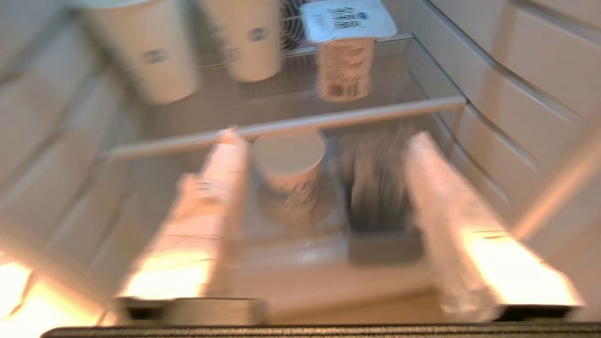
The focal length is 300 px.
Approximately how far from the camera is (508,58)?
192 mm

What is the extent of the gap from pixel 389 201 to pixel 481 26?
0.144m

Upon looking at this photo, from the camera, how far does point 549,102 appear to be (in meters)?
0.170

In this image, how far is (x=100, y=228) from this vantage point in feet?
0.766

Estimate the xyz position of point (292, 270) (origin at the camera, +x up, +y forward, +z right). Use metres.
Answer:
(-0.106, 0.323, -0.007)

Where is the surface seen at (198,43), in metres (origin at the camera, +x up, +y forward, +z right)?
(0.115, 0.277, -0.092)

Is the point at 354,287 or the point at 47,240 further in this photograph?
the point at 354,287

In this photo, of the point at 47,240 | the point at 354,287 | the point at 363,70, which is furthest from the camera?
the point at 354,287

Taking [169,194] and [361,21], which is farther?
[169,194]

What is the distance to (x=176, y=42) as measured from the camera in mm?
253

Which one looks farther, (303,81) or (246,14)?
(303,81)

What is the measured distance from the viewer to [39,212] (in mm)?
185

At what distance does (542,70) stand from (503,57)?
3.2cm

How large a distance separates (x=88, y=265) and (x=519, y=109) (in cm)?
31.4

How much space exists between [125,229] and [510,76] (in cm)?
31.5

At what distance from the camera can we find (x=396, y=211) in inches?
10.29

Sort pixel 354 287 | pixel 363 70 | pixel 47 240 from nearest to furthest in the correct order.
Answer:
1. pixel 47 240
2. pixel 363 70
3. pixel 354 287

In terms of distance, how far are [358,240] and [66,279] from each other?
0.721ft

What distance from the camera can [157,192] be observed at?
0.316 m

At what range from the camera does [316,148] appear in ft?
1.011

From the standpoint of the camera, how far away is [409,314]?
1.090 ft

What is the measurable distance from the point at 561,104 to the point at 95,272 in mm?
321

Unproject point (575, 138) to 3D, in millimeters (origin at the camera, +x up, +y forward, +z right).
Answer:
(17, 159, 146)
